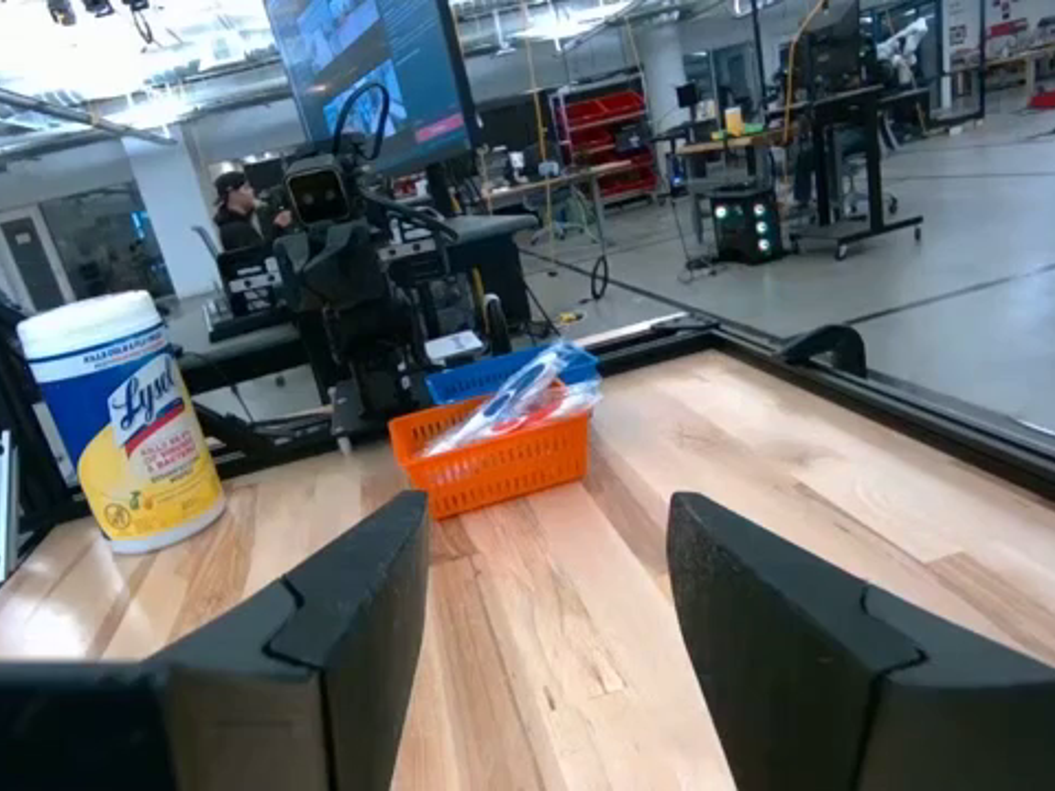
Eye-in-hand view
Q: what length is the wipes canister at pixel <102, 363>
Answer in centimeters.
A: Somewhere around 21.3 centimeters.
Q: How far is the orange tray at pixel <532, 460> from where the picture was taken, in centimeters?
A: About 52.8 centimeters.
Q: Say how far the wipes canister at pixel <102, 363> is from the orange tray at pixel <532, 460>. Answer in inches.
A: Roughly 13.6 inches in a straight line.
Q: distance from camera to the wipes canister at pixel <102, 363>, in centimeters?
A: That's 55.9 centimeters.
